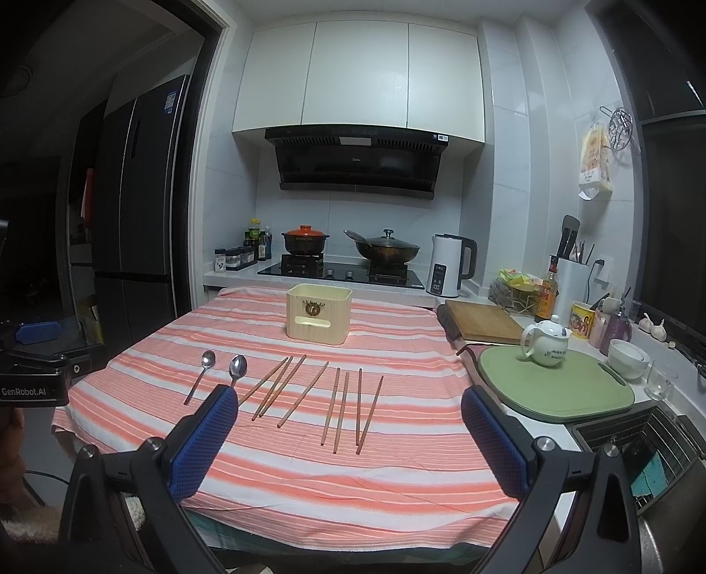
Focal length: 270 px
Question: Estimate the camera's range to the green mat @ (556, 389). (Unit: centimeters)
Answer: Roughly 39.1 centimeters.

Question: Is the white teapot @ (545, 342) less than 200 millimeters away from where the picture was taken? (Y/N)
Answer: N

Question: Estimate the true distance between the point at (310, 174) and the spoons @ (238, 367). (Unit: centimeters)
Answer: roughly 119.9 centimeters

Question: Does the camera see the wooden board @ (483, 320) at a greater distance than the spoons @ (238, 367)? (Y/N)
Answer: Y

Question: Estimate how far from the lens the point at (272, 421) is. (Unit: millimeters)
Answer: Depth: 414 millimeters.

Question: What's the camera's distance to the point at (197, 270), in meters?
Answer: Looks like 1.085 meters.

